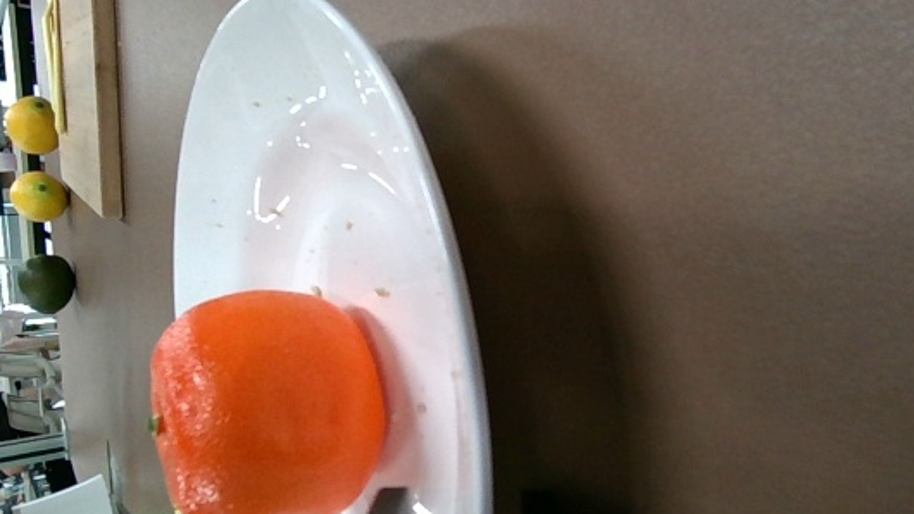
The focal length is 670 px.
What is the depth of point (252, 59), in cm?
20.3
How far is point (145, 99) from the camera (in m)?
0.478
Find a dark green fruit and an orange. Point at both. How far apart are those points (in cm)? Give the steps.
Dark green fruit: at (45, 276), depth ~ 91.4 cm
Orange: at (268, 397), depth ~ 17.4 cm
Offset across the image ~ 58.2 cm
Depth offset = 91.4 - 17.4 = 74.0 cm
Total distance = sqrt(offset across the image**2 + depth offset**2) = sqrt(58.2**2 + 74.0**2) = 94.1 cm
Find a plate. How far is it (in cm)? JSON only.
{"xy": [309, 190], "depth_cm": 23.1}
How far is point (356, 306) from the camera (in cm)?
21.7
